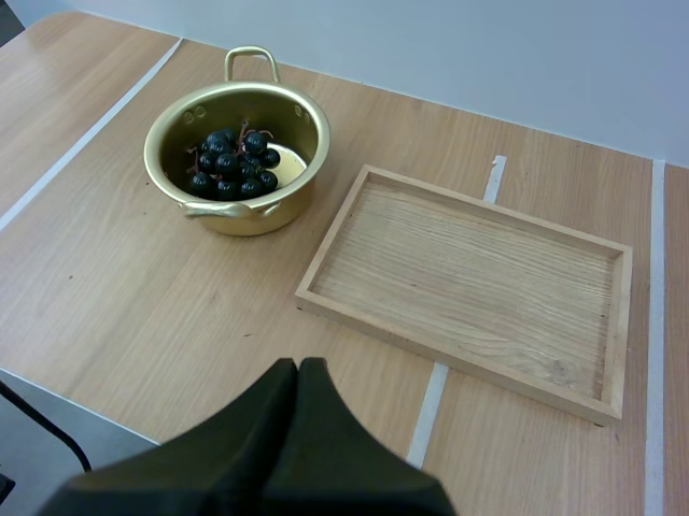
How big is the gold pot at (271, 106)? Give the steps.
Actual span ≈ 16.2 cm
Edge pixels: (189, 94), (299, 213)
Span in pixels = √((299 − 189)² + (213 − 94)²) = 162 px
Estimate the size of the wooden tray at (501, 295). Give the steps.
Actual span ≈ 26.2 cm
Edge pixels: (330, 227), (626, 340)
Span in pixels = √((626 − 330)² + (340 − 227)²) = 317 px
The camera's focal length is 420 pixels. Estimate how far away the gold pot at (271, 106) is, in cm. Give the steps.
Distance = focal length × actual span / span in pixels = 420 × 16.2 / 162 = 42.0 cm
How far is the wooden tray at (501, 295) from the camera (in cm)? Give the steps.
Distance = focal length × actual span / span in pixels = 420 × 26.2 / 317 = 34.7 cm
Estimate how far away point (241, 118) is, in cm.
43.9
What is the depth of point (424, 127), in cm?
48.7
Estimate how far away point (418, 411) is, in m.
0.325
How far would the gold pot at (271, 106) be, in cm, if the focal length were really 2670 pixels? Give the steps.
Distance = focal length × actual span / span in pixels = 2670 × 16.2 / 162 = 267.0 cm
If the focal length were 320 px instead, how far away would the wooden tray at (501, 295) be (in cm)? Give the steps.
Distance = focal length × actual span / span in pixels = 320 × 26.2 / 317 = 26.4 cm
